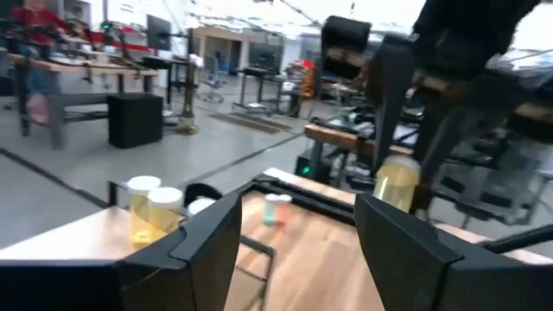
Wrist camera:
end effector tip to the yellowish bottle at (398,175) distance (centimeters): 9.5
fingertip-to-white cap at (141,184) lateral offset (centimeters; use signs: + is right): -13.2
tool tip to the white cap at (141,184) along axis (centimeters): 12.6
